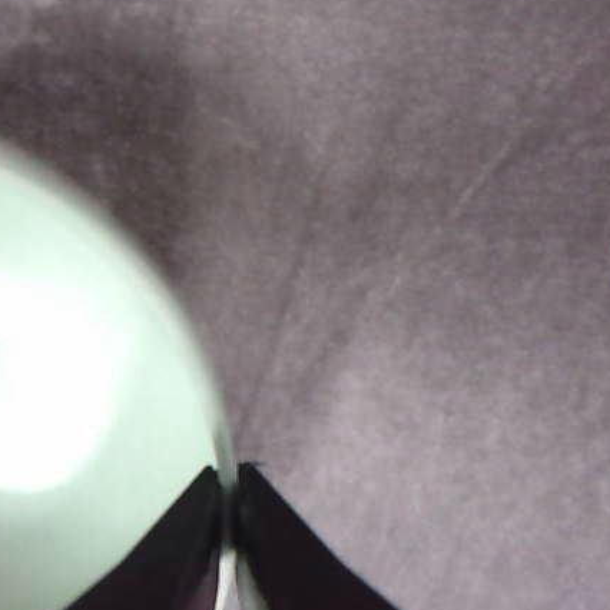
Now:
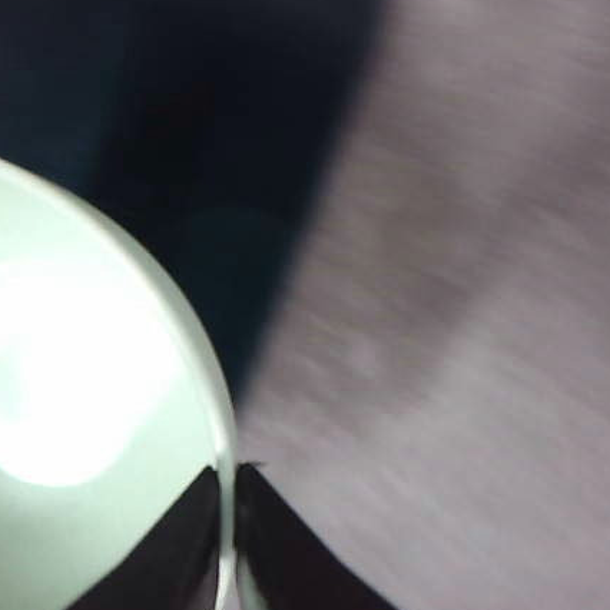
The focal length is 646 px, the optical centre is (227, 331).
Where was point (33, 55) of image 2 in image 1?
out of view
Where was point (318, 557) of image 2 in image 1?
on the gripper
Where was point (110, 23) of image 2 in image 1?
out of view
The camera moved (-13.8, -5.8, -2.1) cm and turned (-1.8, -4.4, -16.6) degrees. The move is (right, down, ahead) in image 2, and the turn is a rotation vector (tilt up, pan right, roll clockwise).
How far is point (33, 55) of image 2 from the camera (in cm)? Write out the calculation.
Match in image 1: out of view, so can't triangulate
Depth ≈ 22.4 cm
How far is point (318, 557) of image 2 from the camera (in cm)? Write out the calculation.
Match in image 1: it moves with the camera, so can't triangulate
Depth ≈ 8.9 cm
